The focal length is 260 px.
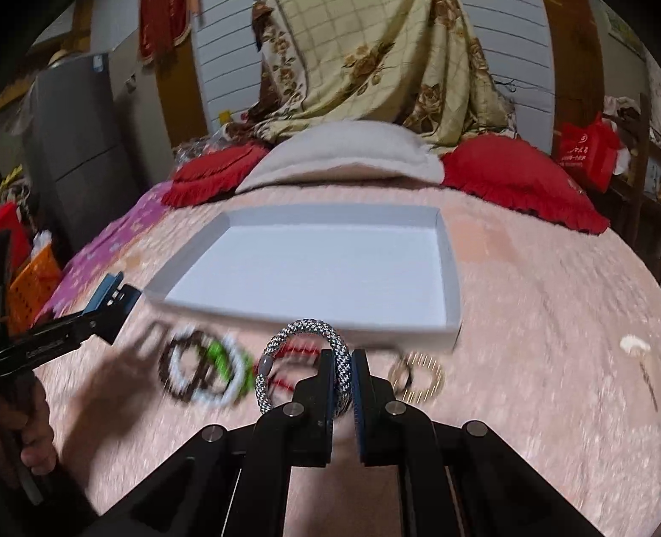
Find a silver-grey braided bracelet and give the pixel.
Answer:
(307, 330)

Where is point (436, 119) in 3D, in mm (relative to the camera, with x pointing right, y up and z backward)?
(406, 592, -849)

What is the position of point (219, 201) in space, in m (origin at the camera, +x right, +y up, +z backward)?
(-0.255, 0.159, -0.556)

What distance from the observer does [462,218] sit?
33.8 cm

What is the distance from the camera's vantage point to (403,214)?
33.8cm

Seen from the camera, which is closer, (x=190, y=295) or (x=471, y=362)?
(x=471, y=362)

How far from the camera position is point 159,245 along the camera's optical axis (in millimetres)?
433

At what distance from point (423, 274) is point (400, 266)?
0.027 meters

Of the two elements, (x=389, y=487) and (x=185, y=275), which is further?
(x=185, y=275)

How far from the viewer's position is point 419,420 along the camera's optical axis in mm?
62

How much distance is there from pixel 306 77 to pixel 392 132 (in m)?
0.719

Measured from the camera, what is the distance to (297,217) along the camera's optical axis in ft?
1.252

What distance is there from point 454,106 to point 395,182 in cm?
62.7

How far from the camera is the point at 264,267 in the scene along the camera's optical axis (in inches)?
12.13

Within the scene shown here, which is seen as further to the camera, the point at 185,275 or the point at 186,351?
the point at 185,275

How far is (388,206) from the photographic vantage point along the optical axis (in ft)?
1.113

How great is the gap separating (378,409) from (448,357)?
5.32 inches

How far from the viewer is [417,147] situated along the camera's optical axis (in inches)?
18.05
